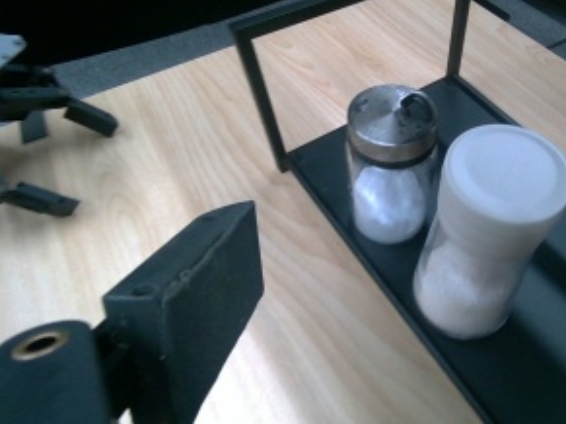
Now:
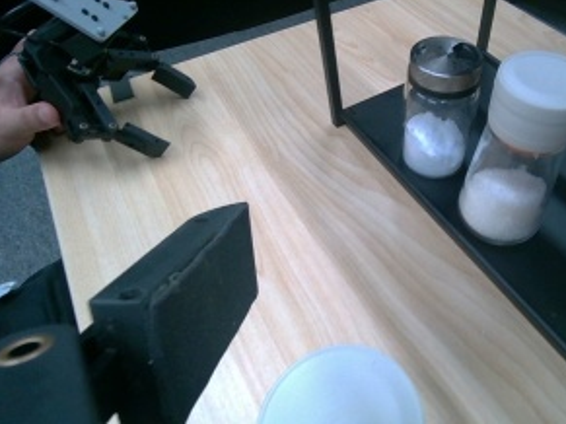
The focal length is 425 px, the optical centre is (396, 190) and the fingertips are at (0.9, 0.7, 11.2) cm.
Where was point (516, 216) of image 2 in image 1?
[477, 314]
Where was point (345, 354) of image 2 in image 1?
out of view
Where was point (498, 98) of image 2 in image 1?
[446, 196]
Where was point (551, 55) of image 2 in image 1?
[514, 129]
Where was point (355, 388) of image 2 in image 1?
out of view
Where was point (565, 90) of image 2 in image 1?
[529, 192]
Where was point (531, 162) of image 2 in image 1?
[491, 261]
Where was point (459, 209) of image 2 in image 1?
[414, 294]
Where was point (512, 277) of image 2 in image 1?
[476, 379]
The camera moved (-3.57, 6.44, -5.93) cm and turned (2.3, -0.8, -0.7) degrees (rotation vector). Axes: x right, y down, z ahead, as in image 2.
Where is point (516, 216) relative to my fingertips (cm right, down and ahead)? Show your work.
Same point in image 1: (477, 314)
Lens distortion: small
Without the rotation = (477, 314) rotated by (-2.3, 0.8, 0.7) degrees = (483, 334)
Disparity in y = 334 - 216 = 118 px
Pixels from centre = 334 - 190 = 144 px
Depth = (focal length * move down - pixels from centre * move ahead) / disparity = (425 * 6.44 - 144 * (-5.93)) / 118 = (2737 - (-853.92)) / 118 = 3590.92 / 118 = 30.4 cm
Right of the camera = (x - centre x) * depth / focal length = (516 - 396) * 30.4 / 425 = 8.6 cm
Down from the camera = (y - centre y) * depth / focal length = (216 - 190) * 30.4 / 425 = 1.9 cm
Offset = (right, down, depth) - fingertips = (8.6, 1.9, 30.4) - (0.9, 0.7, 11.2) = (7.7, 1.2, 19.2) cm
Between the fingers? no
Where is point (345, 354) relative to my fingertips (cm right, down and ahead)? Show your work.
Same point in image 1: out of view, so can't triangulate
Depth by eye ~ 15.5 cm
Right of the camera = (x - centre x) * depth / focal length = (345 - 396) * 15.5 / 425 = -1.9 cm
Down from the camera = (y - centre y) * depth / focal length = (354 - 190) * 15.5 / 425 = 6.0 cm
Offset = (right, down, depth) - fingertips = (-1.9, 6.0, 15.5) - (0.9, 0.7, 11.2) = (-2.8, 5.3, 4.3) cm
Between the fingers? no
